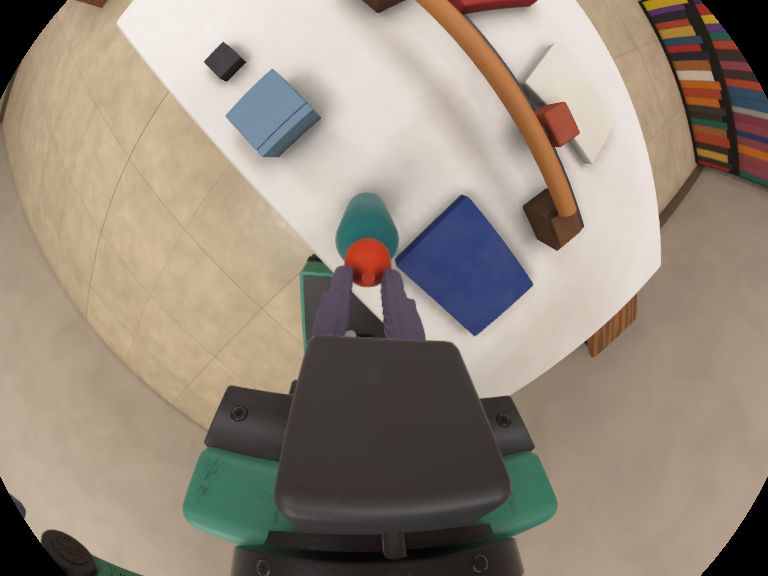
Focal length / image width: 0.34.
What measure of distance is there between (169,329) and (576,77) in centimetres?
211.6

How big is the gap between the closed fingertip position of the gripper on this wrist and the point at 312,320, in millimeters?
901

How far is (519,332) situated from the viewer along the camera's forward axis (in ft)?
1.540

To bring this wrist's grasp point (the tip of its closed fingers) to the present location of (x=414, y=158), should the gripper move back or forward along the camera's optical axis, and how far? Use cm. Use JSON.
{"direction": "forward", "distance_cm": 14.8}

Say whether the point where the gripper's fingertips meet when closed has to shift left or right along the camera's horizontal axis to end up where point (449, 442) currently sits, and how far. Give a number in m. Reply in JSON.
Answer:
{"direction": "right", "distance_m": 0.020}

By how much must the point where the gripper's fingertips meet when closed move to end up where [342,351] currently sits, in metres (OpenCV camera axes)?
(0.003, 0.017, -0.123)

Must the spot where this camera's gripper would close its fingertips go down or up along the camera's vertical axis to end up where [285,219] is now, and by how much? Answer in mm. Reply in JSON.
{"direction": "up", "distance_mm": 93}

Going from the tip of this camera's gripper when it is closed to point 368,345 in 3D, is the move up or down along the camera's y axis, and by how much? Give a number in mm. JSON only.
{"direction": "down", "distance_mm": 17}

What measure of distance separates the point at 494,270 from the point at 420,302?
13.0cm

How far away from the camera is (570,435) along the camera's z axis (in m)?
0.861

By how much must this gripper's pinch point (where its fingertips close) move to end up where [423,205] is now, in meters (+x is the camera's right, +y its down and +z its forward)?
(0.066, -0.110, 0.179)

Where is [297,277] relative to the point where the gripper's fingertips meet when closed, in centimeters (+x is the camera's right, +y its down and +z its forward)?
(-40.2, -4.4, 101.6)

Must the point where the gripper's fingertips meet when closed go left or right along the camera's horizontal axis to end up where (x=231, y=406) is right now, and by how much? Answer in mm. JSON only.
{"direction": "left", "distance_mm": 27}

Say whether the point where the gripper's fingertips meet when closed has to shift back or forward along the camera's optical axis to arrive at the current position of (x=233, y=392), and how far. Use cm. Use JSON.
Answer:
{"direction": "back", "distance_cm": 11.3}

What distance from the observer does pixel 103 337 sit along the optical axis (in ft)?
4.252

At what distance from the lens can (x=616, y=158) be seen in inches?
12.03

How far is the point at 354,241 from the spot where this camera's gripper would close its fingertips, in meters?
0.038

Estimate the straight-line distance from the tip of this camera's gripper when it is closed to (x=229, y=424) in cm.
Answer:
13.0

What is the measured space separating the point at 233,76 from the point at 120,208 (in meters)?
1.495

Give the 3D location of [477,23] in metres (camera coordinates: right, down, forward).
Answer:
(0.136, -0.384, 0.214)
